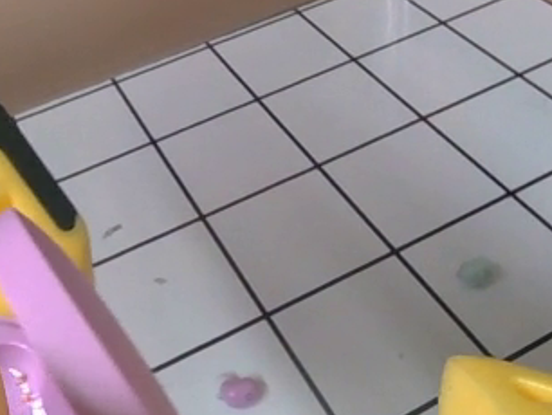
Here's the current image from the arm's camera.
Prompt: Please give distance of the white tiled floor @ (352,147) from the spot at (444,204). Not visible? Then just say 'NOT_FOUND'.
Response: Around 3.5 in.

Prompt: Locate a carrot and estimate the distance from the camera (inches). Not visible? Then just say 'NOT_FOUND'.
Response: NOT_FOUND

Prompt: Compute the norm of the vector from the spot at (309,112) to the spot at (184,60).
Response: About 5.8 in apart.

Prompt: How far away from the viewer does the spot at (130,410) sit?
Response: The camera is 3.8 in from the spot at (130,410).

